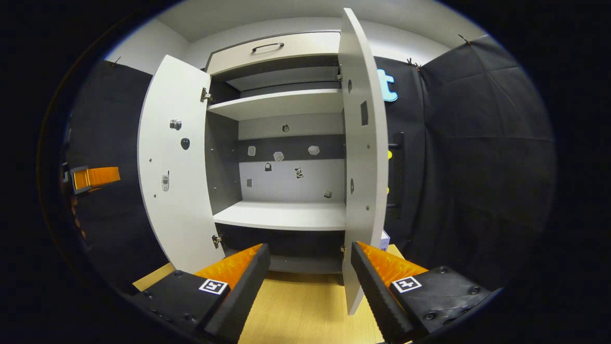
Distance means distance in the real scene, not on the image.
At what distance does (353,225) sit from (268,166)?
0.54 metres

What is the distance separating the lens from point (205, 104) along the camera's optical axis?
1.556ft

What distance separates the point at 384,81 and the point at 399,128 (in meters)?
0.33

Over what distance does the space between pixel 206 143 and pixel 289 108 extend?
1.153 feet

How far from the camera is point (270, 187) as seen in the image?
777mm

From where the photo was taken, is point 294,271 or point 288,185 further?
point 288,185

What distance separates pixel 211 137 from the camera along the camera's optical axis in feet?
1.81

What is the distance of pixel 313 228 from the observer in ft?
1.59

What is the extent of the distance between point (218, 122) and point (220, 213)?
41.1cm

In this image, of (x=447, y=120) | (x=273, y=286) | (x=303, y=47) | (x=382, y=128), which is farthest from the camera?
(x=447, y=120)

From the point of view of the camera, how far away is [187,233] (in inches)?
15.22

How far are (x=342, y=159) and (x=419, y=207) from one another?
613 millimetres

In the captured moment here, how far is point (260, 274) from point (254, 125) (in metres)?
0.76

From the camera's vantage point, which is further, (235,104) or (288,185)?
(288,185)

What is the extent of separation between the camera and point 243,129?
758 millimetres

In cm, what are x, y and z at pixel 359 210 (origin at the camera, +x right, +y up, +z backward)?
(9.6, -7.9, -28.1)

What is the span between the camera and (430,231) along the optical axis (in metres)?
0.75

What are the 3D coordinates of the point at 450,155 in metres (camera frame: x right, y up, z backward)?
(0.790, 0.103, -0.656)

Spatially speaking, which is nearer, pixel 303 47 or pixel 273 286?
pixel 303 47

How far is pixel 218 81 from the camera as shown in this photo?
1.742ft

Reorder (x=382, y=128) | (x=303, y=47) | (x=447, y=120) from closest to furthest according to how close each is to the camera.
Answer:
1. (x=382, y=128)
2. (x=303, y=47)
3. (x=447, y=120)

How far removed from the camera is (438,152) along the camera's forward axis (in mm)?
732

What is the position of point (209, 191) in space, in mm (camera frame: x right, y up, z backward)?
(-353, -83, -537)
